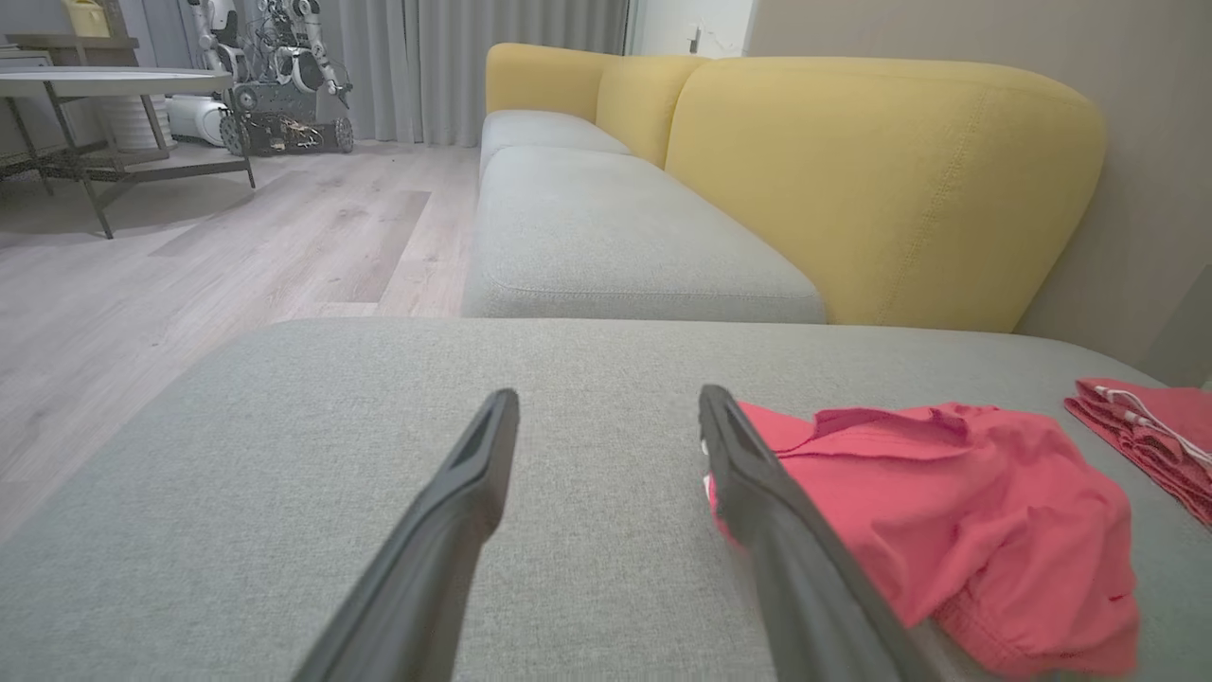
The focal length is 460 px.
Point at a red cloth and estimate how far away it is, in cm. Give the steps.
Pixel: (970, 508)
Edge pixels: (940, 405), (940, 624)
Apparent size = 624 - 405 = 219 px
Real size: about 11.0 cm
Distance from the camera = focal length * real size / apparent size = 460 * 11.0 / 219 = 23.1 cm
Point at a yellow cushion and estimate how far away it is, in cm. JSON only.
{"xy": [641, 79], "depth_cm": 182.9}
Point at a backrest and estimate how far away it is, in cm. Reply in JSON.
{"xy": [906, 169], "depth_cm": 65.1}
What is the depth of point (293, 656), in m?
0.19
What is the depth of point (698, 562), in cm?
24.6
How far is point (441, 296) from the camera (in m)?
1.32
